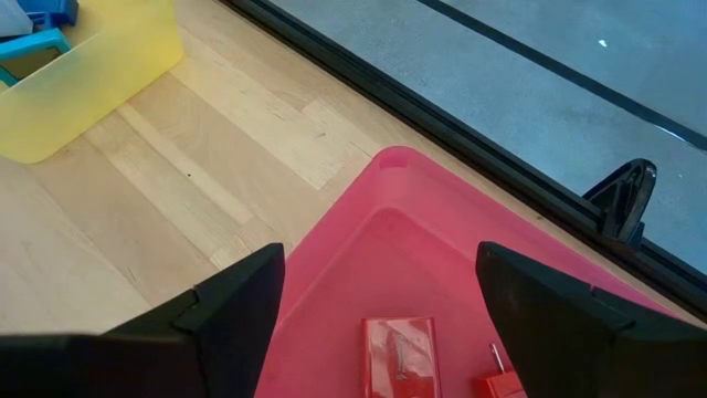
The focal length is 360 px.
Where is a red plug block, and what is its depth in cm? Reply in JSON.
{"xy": [401, 368], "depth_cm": 20.7}
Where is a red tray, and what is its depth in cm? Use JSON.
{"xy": [381, 261], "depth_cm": 26.4}
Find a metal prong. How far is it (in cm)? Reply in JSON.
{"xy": [494, 349], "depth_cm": 23.8}
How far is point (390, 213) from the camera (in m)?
0.281
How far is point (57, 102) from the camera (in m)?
0.270
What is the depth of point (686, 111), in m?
1.180
